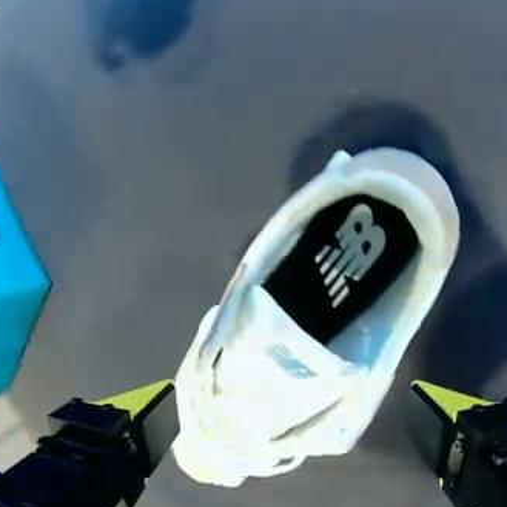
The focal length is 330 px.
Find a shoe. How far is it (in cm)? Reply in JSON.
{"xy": [285, 375], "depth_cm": 13.9}
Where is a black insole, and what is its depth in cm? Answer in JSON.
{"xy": [361, 241], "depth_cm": 18.4}
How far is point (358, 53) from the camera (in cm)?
20.5
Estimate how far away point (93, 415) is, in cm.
6.4
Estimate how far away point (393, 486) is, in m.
0.249
